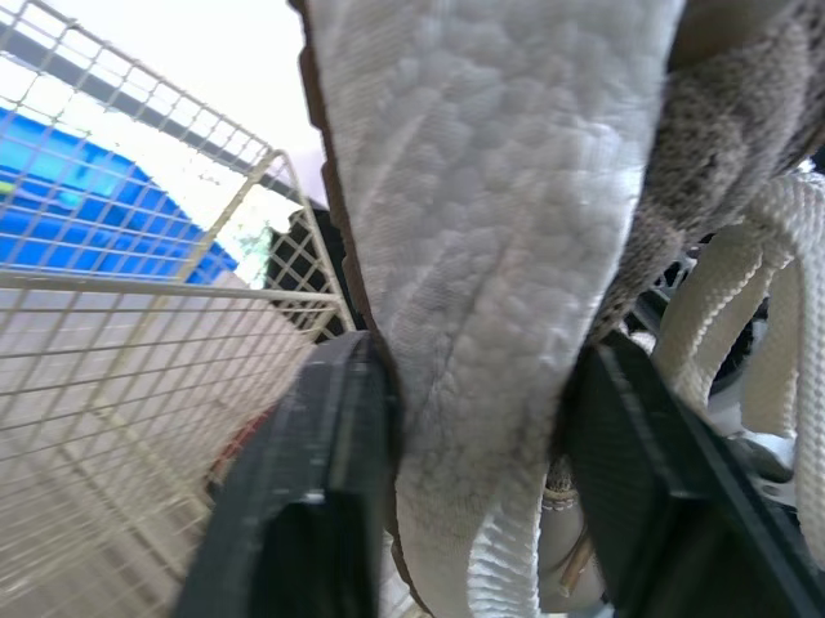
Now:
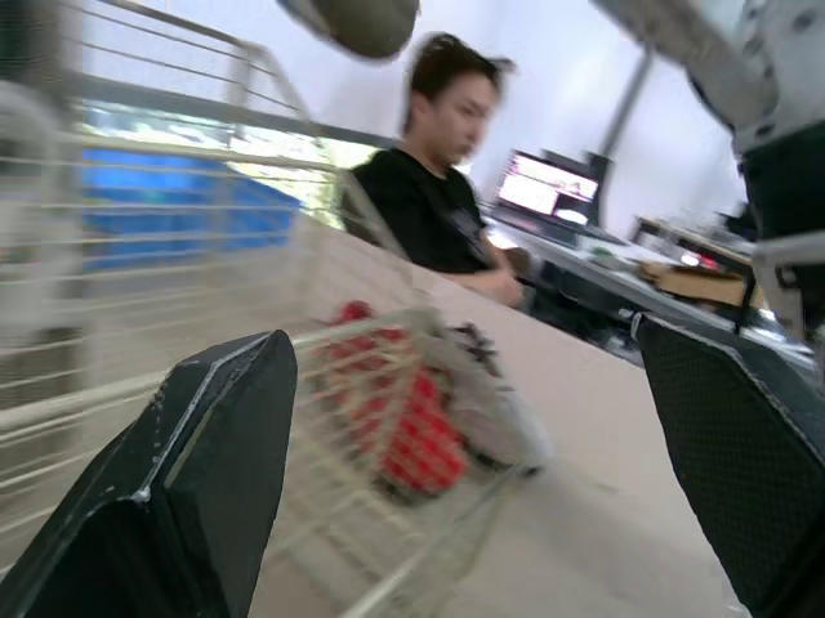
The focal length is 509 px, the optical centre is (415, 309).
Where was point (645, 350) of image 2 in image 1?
on the gripper
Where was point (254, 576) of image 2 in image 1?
on the gripper
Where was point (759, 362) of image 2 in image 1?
on the gripper
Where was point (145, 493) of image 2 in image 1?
on the gripper
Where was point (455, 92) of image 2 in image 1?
hidden
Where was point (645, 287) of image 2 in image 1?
hidden
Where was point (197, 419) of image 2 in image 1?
on the gripper
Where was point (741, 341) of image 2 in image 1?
on the gripper
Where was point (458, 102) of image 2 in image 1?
hidden
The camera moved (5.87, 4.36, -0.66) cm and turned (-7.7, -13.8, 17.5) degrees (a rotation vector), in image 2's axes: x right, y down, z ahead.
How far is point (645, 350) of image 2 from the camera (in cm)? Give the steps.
In image 1: it moves with the camera, so can't triangulate
Estimated depth: about 9.8 cm
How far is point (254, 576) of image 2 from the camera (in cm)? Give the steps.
In image 1: it moves with the camera, so can't triangulate
Estimated depth: about 7.4 cm
